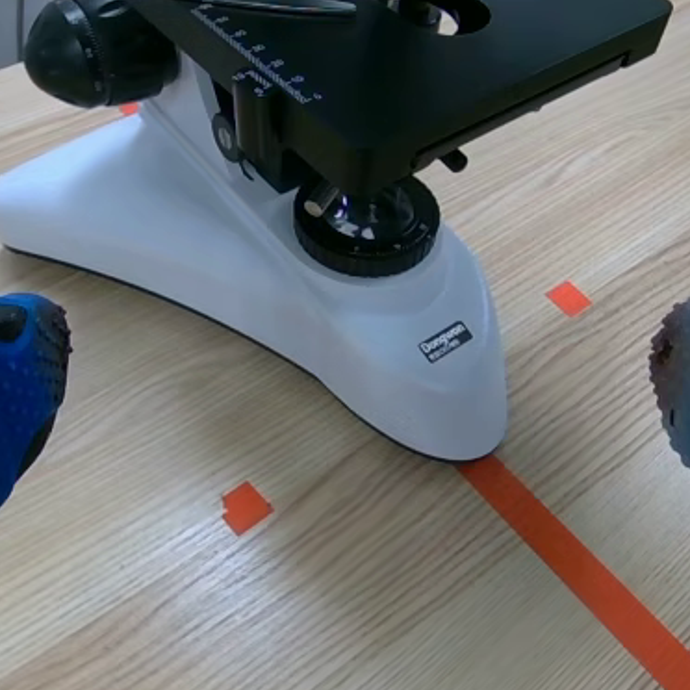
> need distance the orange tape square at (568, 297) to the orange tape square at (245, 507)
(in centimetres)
21.5 centimetres
